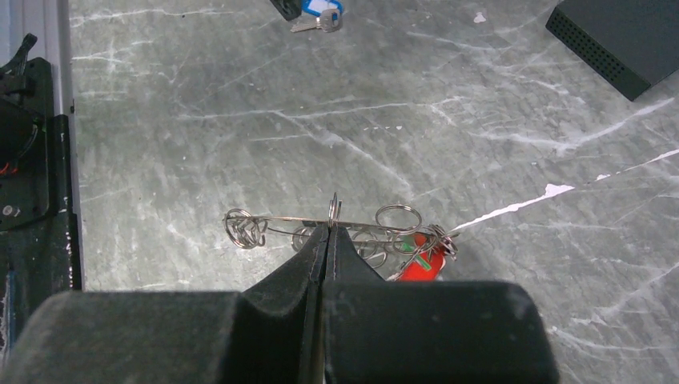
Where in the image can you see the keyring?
(272, 218)

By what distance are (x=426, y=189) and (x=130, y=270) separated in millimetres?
277

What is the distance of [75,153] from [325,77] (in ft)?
0.91

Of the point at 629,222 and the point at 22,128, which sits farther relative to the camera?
the point at 22,128

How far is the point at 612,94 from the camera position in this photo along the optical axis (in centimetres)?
28.8

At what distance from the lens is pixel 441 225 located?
11.08 inches

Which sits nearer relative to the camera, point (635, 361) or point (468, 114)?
point (635, 361)

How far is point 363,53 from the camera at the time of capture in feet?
1.11

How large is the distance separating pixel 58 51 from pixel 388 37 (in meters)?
0.39

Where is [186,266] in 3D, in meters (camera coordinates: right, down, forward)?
(-0.142, 0.067, 0.308)

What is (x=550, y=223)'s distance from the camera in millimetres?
268

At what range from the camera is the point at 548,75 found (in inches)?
11.89

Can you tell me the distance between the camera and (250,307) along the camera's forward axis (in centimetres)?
4.0

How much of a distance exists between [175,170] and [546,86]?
350 mm

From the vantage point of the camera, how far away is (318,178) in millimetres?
310

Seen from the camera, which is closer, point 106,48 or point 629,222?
point 629,222

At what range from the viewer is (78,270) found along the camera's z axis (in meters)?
0.33

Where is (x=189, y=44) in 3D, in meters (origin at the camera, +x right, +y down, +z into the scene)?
(-0.172, -0.161, 0.380)

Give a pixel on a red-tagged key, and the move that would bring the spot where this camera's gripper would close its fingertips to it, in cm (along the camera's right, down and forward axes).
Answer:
(416, 265), offset (6.1, 4.0, 12.4)
